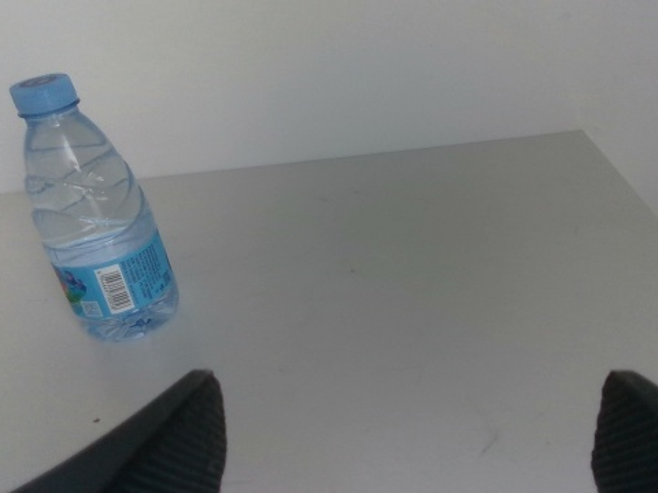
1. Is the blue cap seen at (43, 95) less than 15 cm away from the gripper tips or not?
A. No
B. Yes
A
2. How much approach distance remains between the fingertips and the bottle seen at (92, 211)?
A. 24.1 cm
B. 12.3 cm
A
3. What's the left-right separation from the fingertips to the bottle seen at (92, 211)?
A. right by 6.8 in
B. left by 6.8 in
B
